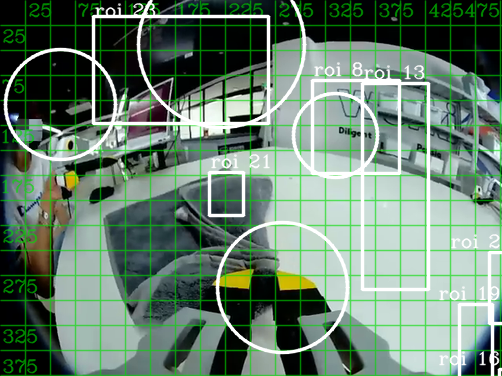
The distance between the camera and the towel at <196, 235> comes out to 18.6 centimeters.
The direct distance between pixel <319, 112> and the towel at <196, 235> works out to 268.2 centimeters.
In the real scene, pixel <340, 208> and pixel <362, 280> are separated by 17.2 centimeters, point to point.
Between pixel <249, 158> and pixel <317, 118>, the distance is 212.5 centimeters.
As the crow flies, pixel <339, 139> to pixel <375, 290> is 259.9 centimeters.
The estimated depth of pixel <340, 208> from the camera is 28.7 centimeters.
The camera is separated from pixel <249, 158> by 72.0 centimeters.
